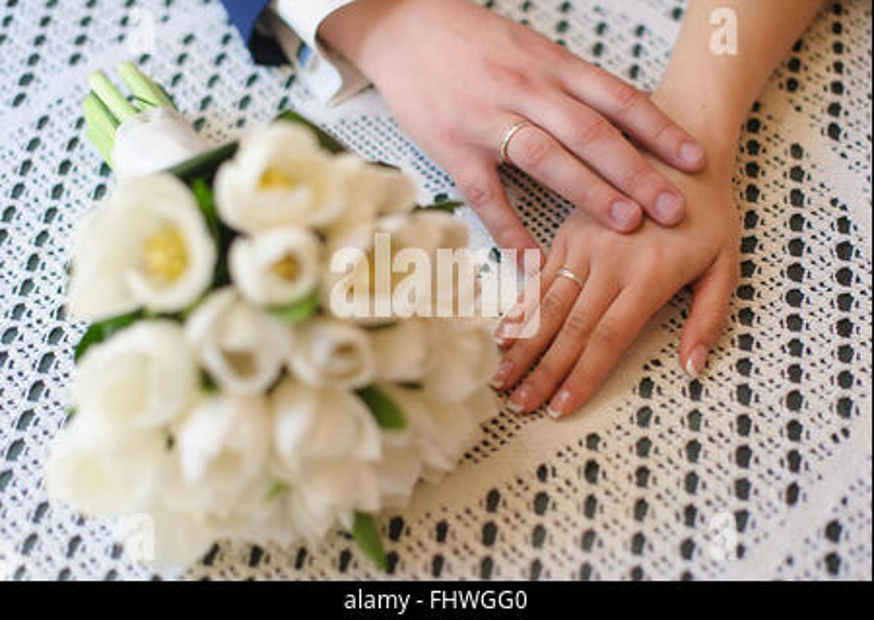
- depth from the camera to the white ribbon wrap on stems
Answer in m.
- about 0.670 m
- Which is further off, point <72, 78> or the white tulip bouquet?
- point <72, 78>
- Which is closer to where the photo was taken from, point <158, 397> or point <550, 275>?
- point <158, 397>
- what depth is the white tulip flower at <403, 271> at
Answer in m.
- about 0.538 m
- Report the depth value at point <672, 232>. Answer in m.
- about 0.689 m
